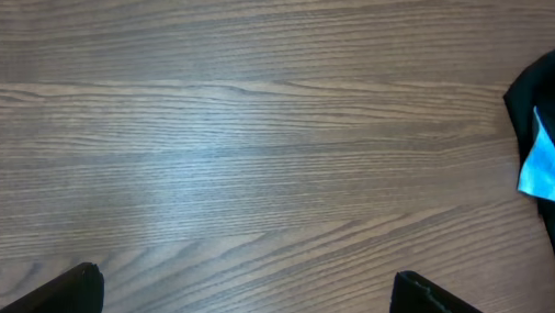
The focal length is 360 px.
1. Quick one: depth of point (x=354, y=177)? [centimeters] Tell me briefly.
The camera is 42.2 centimetres from point (x=354, y=177).
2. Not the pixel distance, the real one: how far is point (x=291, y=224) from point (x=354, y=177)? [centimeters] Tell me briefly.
Straight line: 9.7 centimetres.
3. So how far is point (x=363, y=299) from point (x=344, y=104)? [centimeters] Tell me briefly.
It comes to 22.2 centimetres.
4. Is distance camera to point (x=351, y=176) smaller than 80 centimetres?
yes
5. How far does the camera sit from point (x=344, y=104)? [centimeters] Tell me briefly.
The depth is 43.1 centimetres.
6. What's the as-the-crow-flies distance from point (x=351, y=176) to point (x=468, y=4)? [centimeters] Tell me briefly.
About 32.8 centimetres.
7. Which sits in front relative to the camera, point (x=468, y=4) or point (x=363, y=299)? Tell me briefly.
Looks like point (x=363, y=299).
